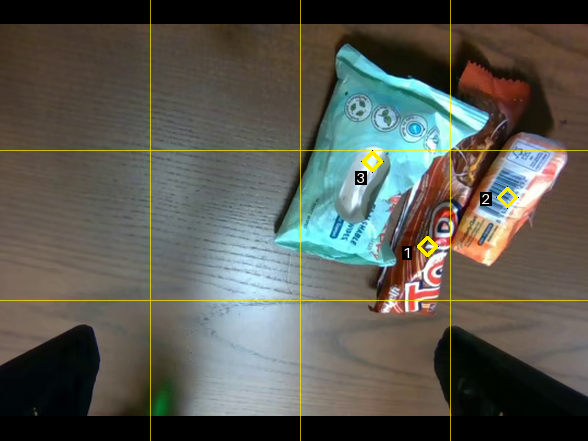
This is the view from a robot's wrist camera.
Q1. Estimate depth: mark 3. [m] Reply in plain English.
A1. That's 0.188 m.

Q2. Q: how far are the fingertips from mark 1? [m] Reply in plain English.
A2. That's about 0.163 m.

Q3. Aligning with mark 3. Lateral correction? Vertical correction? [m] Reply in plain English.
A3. Translate 0.058 m to the right and 0.018 m up.

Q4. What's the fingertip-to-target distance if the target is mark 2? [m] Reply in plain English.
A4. approx 0.186 m

